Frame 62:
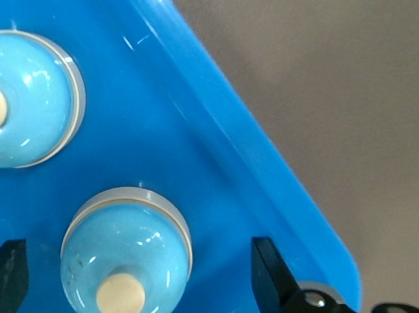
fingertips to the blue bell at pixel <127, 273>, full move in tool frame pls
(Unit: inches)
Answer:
left by 0.2 / down by 0.4 / back by 0.2
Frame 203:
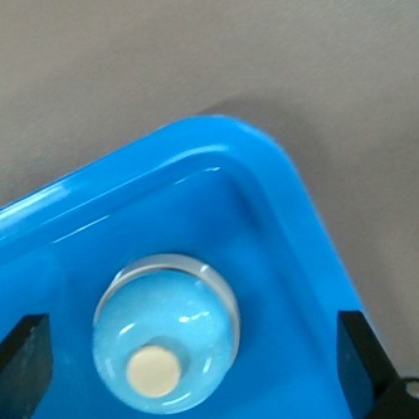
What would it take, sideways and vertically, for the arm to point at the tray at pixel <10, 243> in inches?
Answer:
left by 3.0 / up by 0.6
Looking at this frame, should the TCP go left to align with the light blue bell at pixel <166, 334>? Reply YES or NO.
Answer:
YES
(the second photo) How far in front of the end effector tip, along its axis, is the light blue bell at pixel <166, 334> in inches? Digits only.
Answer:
1.0
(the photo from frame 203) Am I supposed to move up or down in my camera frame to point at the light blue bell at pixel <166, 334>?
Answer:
down
